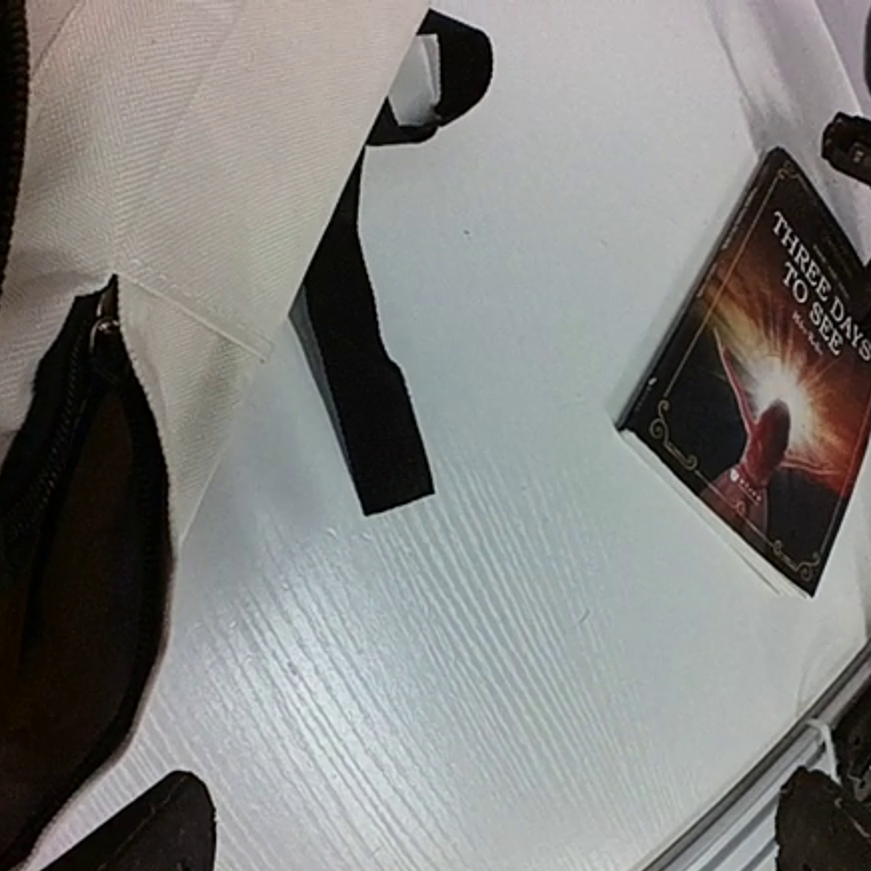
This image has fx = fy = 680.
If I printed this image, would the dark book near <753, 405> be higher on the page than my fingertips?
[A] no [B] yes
B
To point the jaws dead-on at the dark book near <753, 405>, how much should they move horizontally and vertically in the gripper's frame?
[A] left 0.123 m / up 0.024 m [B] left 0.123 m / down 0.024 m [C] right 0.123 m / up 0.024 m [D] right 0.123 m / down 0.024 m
D
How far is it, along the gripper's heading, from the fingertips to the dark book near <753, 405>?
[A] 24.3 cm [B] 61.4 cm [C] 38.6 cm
A
